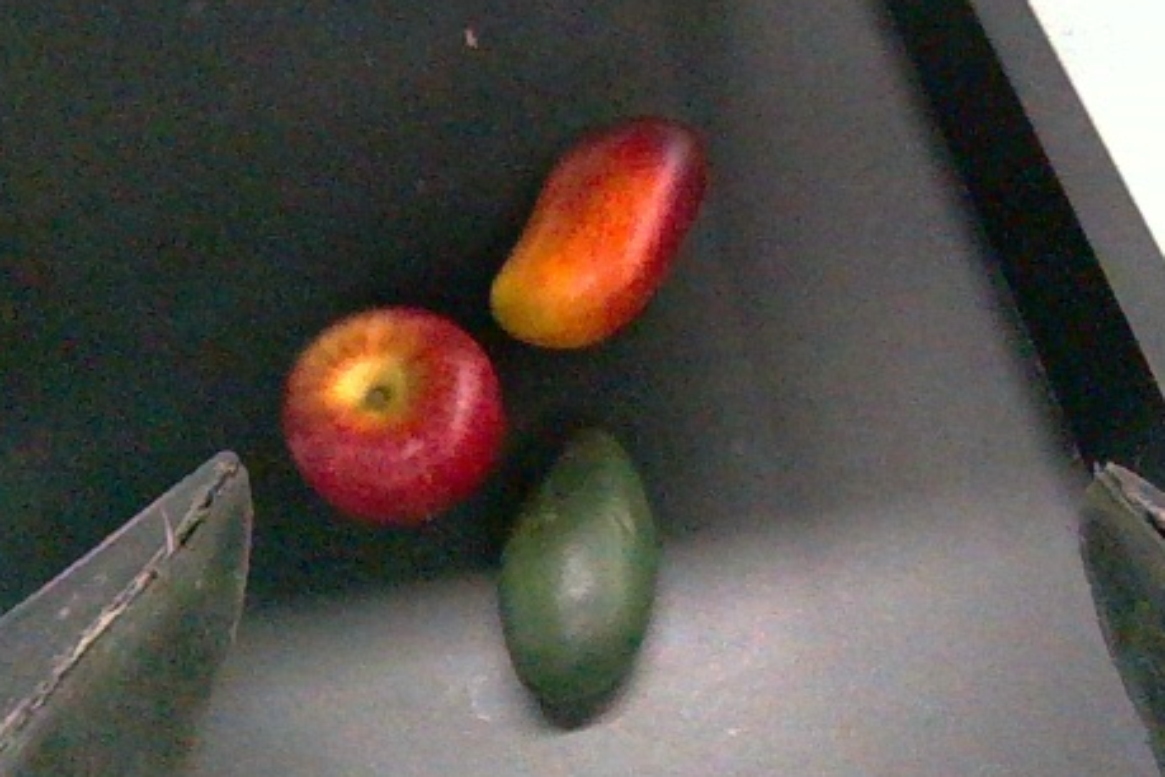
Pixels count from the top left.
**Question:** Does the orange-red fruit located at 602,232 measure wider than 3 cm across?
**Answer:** yes

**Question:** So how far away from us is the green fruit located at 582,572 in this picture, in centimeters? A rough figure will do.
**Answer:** 34 cm

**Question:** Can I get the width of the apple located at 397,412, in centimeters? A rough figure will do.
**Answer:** 8 cm

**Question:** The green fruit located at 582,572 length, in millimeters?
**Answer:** 105 mm

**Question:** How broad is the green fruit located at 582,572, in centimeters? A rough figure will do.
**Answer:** 5 cm

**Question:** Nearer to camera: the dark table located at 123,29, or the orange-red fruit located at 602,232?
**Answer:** the orange-red fruit

